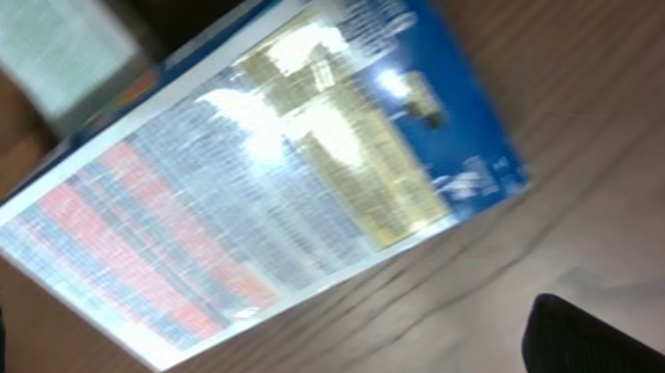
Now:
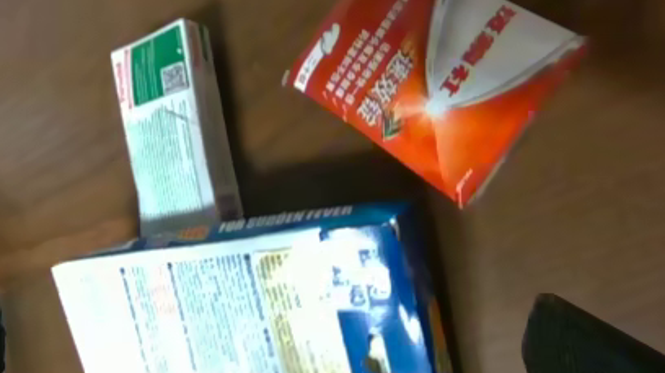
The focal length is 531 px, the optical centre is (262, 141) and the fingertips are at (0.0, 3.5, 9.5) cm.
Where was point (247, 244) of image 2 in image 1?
[219, 57]
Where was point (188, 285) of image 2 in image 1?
[167, 146]
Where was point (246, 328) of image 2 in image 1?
[262, 152]
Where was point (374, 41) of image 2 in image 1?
out of view
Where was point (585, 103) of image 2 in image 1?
out of view
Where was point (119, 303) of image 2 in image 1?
[91, 218]
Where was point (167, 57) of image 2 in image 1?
out of view
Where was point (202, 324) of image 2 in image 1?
[206, 179]
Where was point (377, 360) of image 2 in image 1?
[419, 100]
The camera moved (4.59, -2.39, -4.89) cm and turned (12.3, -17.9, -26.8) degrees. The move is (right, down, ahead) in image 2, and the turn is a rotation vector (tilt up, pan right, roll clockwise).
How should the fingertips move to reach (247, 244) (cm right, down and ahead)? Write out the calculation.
In image 1: (219, 57)
Lens distortion: small
Corrected for the turn = (219, 57) rotated by (-12.3, 17.9, 26.8) degrees = (398, 196)
Parallax in x = 398 - 247 = 151 px
Pixels from centre = 398 - 262 = 136 px
Depth = (focal length * move right - pixels from centre * move ahead) / parallax = (531 * 4.59 - 136 * (-4.89)) / 151 = (2437.29 - (-665.04)) / 151 = 3102.33 / 151 = 20.5 cm
Right of the camera = (x - centre x) * depth / focal length = (247 - 262) * 20.5 / 531 = -0.6 cm
Down from the camera = (y - centre y) * depth / focal length = (244 - 141) * 20.5 / 531 = 4.0 cm
From the fingertips = (right, down, depth) - fingertips = (-0.6, 4.0, 20.5) - (0.0, 3.5, 9.5) = (-0.6, 0.5, 11.0) cm
Between the fingers? no
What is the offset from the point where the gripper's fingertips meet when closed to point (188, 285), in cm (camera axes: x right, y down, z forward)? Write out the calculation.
In image 1: (167, 146)
Lens distortion: small
Corrected for the turn = (167, 146) rotated by (-12.3, 17.9, 26.8) degrees = (310, 253)
Parallax in x = 310 - 188 = 122 px
Pixels from centre = 310 - 262 = 48 px
Depth = (focal length * move right - pixels from centre * move ahead) / parallax = (531 * 4.59 - 48 * (-4.89)) / 122 = (2437.29 - (-234.72)) / 122 = 2672.01 / 122 = 21.9 cm
Right of the camera = (x - centre x) * depth / focal length = (188 - 262) * 21.9 / 531 = -3.1 cm
Down from the camera = (y - centre y) * depth / focal length = (285 - 141) * 21.9 / 531 = 5.9 cm
From the fingertips = (right, down, depth) - fingertips = (-3.1, 5.9, 21.9) - (0.0, 3.5, 9.5) = (-3.1, 2.4, 12.4) cm
Between the fingers? no
